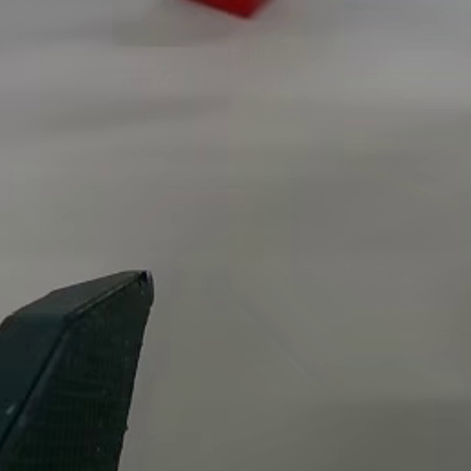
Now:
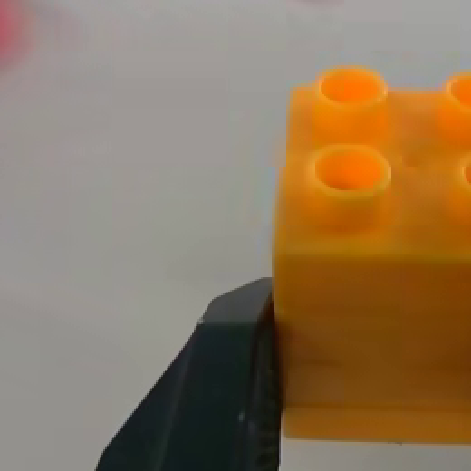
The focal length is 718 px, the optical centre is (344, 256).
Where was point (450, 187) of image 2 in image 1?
moved
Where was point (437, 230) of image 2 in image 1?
moved
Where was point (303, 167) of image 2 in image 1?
moved
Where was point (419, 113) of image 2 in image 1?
moved
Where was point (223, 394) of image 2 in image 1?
on the gripper
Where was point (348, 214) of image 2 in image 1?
moved
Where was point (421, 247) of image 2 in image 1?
moved
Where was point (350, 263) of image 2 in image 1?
moved
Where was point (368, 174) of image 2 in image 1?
moved
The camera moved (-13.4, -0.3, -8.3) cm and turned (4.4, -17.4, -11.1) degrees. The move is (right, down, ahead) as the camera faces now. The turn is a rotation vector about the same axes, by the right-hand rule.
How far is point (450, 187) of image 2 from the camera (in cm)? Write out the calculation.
Match in image 1: it moved, so can't triangulate
Depth by eye: about 8.4 cm
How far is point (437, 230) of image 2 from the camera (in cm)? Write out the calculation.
Match in image 1: it moved, so can't triangulate
Depth by eye: about 8.0 cm
